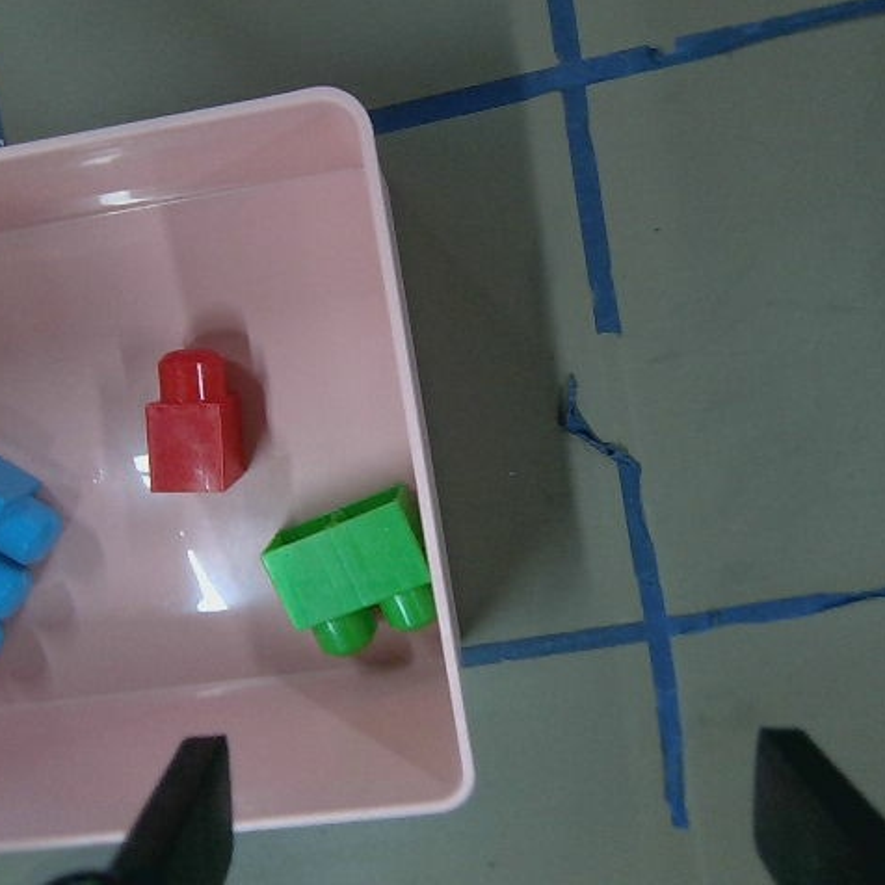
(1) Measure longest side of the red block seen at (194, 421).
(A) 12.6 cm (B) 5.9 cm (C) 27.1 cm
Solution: B
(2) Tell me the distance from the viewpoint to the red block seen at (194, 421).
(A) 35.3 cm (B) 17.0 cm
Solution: A
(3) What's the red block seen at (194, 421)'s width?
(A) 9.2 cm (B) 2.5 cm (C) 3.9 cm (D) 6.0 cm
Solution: C
